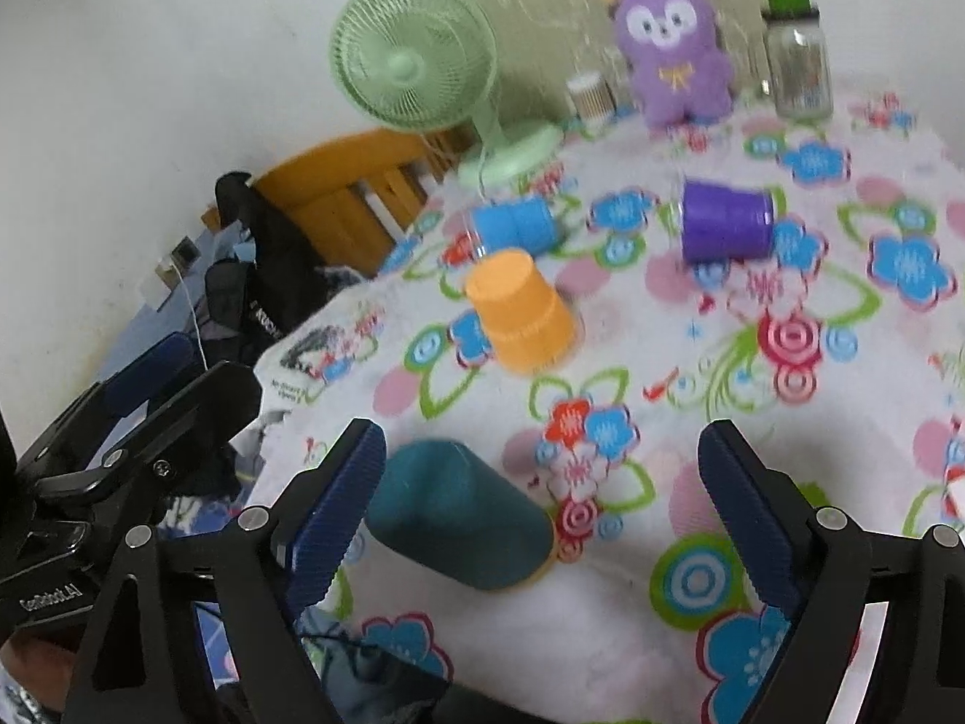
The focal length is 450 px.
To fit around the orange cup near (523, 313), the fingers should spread 62 mm.
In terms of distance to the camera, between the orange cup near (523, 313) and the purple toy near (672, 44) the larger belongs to the purple toy.
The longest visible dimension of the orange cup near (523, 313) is 94 mm.
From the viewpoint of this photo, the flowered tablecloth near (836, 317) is 269 mm away.
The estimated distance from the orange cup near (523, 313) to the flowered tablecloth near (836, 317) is 227 mm.
